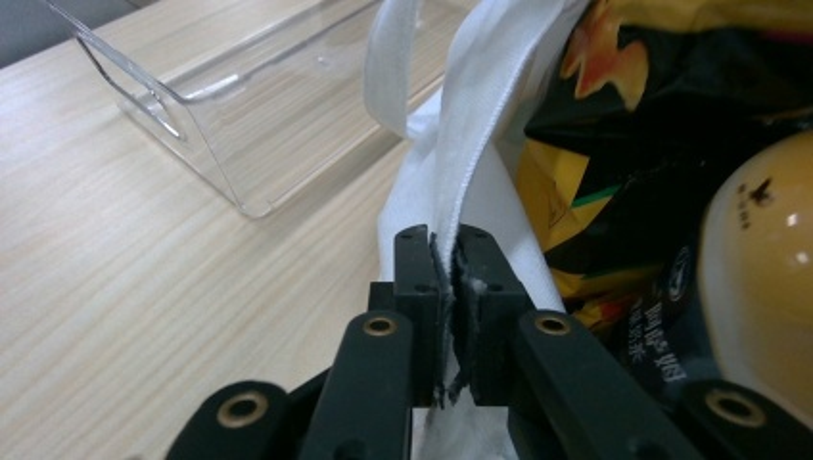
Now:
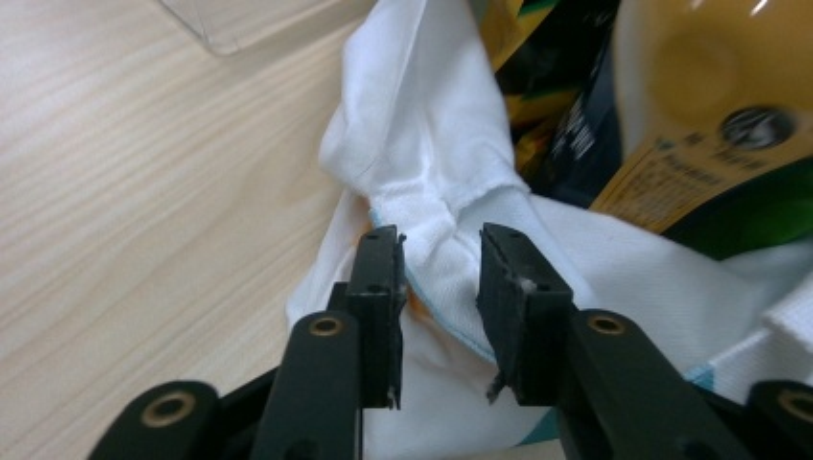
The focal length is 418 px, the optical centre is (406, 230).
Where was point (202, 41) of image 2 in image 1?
[237, 207]
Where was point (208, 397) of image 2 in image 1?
on the gripper
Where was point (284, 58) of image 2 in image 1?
[317, 211]
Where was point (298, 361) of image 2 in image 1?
on the gripper
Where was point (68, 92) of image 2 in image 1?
[117, 285]
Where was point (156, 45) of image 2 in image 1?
[195, 218]
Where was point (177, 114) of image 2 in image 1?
[220, 292]
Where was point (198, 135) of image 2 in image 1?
[242, 314]
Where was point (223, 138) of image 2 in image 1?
[266, 315]
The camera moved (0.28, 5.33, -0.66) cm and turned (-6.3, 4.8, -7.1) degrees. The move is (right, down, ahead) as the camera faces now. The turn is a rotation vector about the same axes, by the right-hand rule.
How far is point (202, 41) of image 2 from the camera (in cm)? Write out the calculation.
Same point in image 1: (237, 207)
Lens distortion: small
Corrected for the turn = (237, 207) rotated by (6.3, -4.8, 7.1) degrees = (199, 134)
Disparity in y = 134 - 41 = 93 px
Pixels from centre = 134 - 230 = -96 px
Depth = (focal length * move down - pixels from centre * move ahead) / disparity = (418 * 5.33 - (-96) * (-0.66)) / 93 = (2227.94 - 63.36) / 93 = 2164.58 / 93 = 23.3 cm
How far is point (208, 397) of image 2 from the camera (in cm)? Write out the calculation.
Same point in image 1: it moves with the camera, so can't triangulate
Depth by eye ~ 5.8 cm
